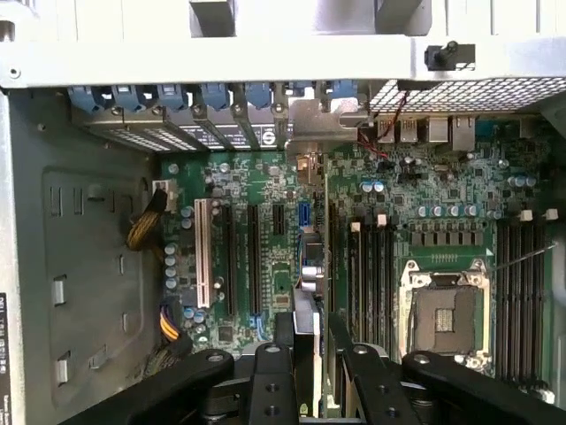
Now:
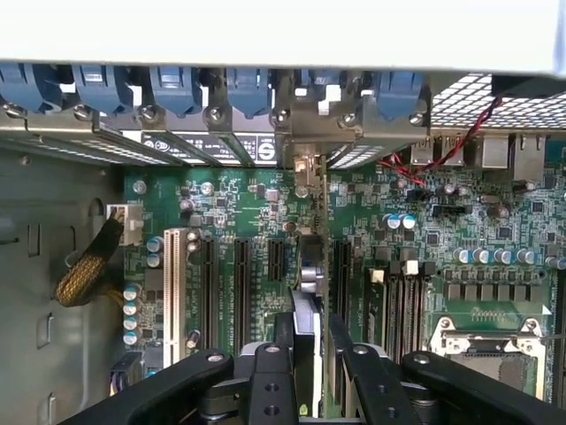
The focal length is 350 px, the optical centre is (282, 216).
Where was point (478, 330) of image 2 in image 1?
[437, 269]
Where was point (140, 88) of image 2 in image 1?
[191, 94]
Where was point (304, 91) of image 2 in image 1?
[291, 91]
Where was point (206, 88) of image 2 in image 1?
[231, 92]
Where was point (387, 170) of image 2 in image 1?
[361, 148]
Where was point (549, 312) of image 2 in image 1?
[491, 253]
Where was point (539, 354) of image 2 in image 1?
[484, 286]
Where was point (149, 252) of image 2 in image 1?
[182, 218]
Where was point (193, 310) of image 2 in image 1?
[217, 261]
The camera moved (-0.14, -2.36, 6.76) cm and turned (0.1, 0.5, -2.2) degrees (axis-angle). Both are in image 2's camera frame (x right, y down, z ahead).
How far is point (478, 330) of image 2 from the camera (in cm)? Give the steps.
In image 1: (437, 269)
Lens distortion: small
With the camera's turn undone = (437, 269) rotated by (-0.1, -0.5, 2.2) degrees = (431, 275)
Disparity in y = 275 - 330 = -55 px
Pixels from centre = 275 - 216 = 59 px
Depth = (focal length · move down - pixels from centre · move ahead) / disparity = (350 · (-2.36) - 59 · 6.76) / (-55) = (-826 - 398.84) / (-55) = -1224.84 / (-55) = 22.3 cm
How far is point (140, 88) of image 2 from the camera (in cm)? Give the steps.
In image 1: (191, 94)
Lens distortion: small
With the camera's turn undone = (191, 94) rotated by (-0.1, -0.5, 2.2) degrees = (193, 91)
Disparity in x = 193 - 140 = 53 px
Pixels from centre = 193 - 282 = -89 px
Depth = (focal length · move right - pixels from centre · move ahead) / disparity = (350 · (-0.14) - (-89) · 6.76) / 53 = (-49 - (-601.64)) / 53 = 552.64 / 53 = 10.4 cm
